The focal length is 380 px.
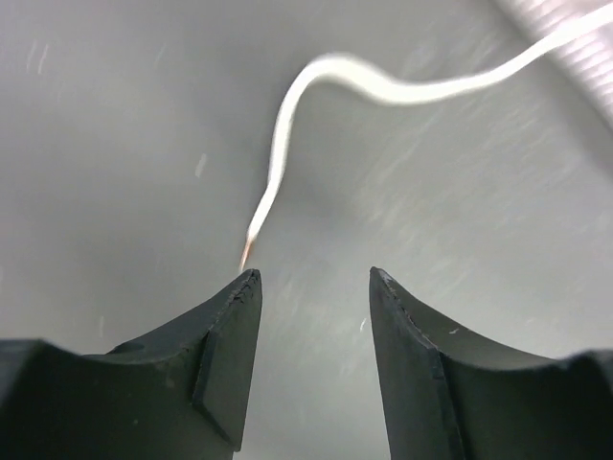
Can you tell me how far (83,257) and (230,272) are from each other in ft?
0.250

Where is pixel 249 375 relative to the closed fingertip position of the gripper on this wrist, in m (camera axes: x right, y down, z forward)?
(-0.022, 0.029, -0.024)

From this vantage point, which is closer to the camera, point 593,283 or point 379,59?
point 379,59

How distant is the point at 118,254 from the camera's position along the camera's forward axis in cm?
19.2

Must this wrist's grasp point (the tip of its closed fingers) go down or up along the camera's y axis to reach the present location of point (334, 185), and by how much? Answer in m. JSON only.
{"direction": "up", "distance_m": 0.041}

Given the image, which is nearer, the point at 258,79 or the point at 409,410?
the point at 409,410

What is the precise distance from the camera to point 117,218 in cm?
18.7

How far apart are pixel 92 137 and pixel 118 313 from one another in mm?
92

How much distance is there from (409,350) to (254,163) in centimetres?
12.3

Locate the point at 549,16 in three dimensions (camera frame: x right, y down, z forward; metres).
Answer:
(0.098, -0.088, 0.152)

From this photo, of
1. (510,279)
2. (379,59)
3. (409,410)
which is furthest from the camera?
(510,279)

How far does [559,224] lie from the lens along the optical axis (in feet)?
0.619

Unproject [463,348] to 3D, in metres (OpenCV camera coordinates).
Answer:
(0.031, 0.024, 0.077)

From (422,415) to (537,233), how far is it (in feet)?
0.501

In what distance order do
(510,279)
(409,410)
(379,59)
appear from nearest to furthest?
1. (409,410)
2. (379,59)
3. (510,279)

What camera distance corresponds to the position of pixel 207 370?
0.255 ft

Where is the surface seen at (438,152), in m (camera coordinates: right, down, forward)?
(0.061, -0.037, 0.180)

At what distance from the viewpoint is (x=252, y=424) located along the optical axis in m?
0.217

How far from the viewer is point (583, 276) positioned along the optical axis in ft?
0.642

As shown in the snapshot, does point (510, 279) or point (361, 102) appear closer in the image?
point (361, 102)

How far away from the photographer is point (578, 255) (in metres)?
0.193

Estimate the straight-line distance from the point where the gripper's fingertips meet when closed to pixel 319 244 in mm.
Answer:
43

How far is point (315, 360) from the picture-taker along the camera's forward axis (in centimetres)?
20.7

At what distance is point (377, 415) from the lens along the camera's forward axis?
216 millimetres

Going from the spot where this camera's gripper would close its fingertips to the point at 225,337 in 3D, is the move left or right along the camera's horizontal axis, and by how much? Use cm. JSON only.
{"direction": "left", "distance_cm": 2.2}

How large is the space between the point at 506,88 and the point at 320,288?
13.2 cm

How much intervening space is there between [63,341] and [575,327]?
281 mm
